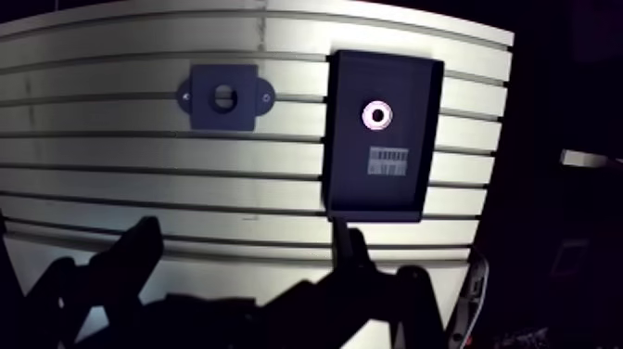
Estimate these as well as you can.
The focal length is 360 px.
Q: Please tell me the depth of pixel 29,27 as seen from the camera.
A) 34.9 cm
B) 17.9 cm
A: A) 34.9 cm
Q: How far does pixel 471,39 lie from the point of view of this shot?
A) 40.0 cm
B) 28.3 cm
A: A) 40.0 cm
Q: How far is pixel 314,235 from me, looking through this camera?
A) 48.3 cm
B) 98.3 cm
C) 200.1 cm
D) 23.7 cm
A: A) 48.3 cm
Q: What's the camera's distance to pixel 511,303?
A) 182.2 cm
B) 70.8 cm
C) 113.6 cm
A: A) 182.2 cm
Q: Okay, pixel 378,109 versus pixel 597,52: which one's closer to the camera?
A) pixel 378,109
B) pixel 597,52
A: A) pixel 378,109
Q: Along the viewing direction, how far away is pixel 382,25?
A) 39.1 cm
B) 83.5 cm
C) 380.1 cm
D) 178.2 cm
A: A) 39.1 cm
